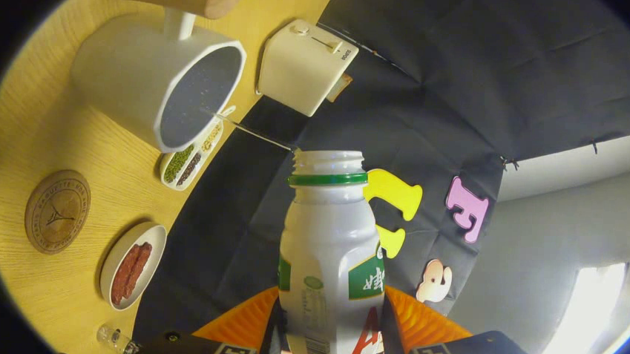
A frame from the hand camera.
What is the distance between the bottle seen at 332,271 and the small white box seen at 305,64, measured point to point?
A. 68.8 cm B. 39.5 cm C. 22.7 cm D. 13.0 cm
B
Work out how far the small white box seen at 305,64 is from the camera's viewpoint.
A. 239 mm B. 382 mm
B
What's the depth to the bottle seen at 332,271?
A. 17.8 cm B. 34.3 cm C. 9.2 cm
C
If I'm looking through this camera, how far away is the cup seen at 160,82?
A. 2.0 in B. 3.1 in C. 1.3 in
B
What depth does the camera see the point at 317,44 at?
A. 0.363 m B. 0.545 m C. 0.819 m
A
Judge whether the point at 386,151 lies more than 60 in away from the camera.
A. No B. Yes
A
